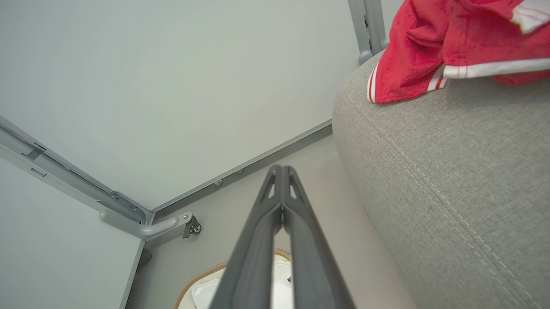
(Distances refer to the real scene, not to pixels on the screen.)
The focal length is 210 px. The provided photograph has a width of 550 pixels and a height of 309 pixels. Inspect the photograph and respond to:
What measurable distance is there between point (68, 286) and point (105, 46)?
23.57 inches

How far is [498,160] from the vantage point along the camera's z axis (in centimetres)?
15.3

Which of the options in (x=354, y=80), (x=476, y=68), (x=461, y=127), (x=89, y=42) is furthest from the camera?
(x=89, y=42)

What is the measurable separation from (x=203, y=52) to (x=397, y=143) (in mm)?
501

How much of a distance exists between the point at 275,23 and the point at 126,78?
1.336 feet

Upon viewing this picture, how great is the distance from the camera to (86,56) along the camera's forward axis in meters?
0.49

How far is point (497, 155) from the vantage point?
15.5 centimetres

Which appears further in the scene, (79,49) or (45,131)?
(45,131)

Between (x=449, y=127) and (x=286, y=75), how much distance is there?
18.49 inches

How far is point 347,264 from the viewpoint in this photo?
1.530 feet

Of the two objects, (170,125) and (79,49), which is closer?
(79,49)

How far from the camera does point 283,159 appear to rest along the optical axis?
80.1 centimetres

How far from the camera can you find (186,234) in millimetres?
706

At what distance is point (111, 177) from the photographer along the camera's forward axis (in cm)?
72.1

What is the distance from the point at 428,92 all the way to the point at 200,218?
79.5 cm

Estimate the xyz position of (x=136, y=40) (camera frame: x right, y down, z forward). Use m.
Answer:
(-0.329, -0.270, 0.488)

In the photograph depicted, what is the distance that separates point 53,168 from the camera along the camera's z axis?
0.61m

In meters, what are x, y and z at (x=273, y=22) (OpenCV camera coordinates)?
(-0.002, -0.324, 0.513)

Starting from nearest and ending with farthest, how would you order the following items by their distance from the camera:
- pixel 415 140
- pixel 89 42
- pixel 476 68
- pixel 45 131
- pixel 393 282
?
pixel 476 68
pixel 415 140
pixel 393 282
pixel 89 42
pixel 45 131

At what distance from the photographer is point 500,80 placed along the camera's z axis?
175 mm

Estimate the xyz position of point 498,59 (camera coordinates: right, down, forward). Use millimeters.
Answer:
(169, -71, 150)

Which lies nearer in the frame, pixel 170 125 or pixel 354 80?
pixel 354 80

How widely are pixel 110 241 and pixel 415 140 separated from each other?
83.2 centimetres
